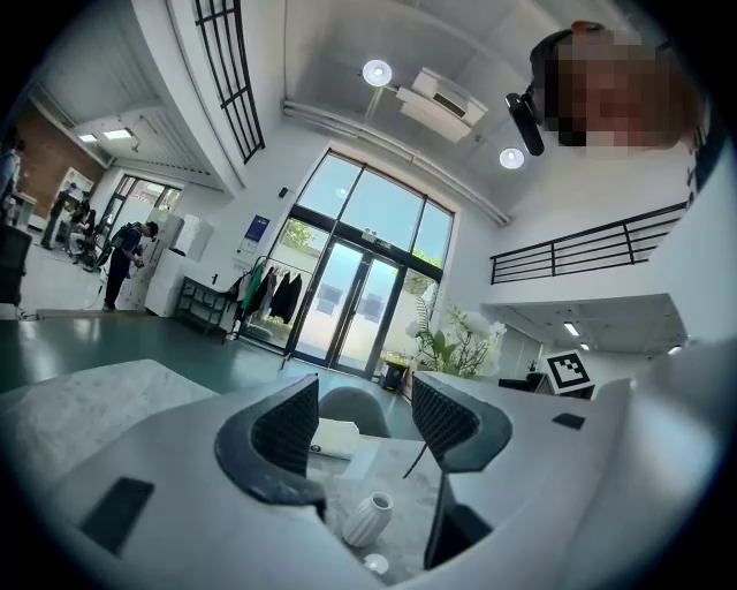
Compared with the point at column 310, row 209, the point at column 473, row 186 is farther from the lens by 76 centimetres.
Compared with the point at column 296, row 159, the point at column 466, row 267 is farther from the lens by 96 centimetres.
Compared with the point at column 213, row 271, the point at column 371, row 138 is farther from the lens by 70 centimetres.
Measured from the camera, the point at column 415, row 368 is 305 centimetres away.
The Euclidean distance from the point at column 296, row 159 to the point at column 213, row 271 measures 273 centimetres.
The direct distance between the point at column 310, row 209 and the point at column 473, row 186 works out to 441 centimetres.
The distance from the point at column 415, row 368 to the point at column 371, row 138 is 488 centimetres.
